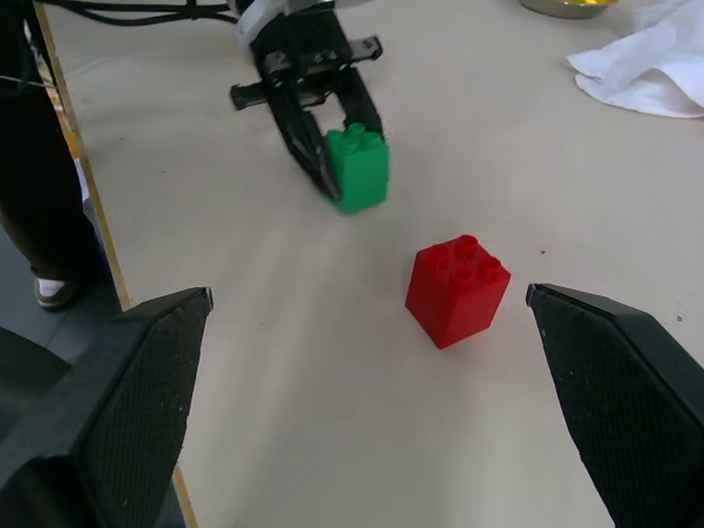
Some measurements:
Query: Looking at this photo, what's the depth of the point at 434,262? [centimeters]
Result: I'd estimate 20.6 cm.
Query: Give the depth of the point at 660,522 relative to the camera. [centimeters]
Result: I'd estimate 6.4 cm.
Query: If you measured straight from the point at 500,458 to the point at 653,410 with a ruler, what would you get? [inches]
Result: About 5.1 in apart.
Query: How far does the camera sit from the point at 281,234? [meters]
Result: Estimated at 0.268 m.
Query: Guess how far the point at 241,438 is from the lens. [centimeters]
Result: Maybe 18.3 cm.
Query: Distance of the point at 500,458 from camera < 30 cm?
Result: yes
